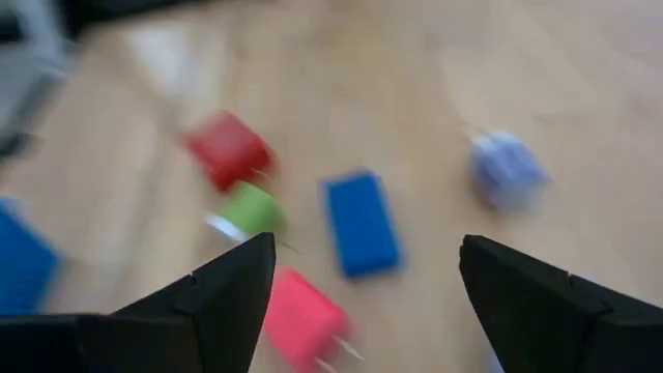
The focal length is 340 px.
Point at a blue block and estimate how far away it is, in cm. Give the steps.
Position in the image: (367, 245)
Opposite edges: (334, 231), (389, 217)
Size in the image = sqrt((389 - 334)**2 + (231 - 217)**2) = 57 px
Real size ~ 3.2 cm
Distance = focal length * real size / size in the image = 340 * 3.2 / 57 = 19.1 cm
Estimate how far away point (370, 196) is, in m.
0.201
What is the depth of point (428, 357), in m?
0.161
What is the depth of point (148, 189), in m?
0.264
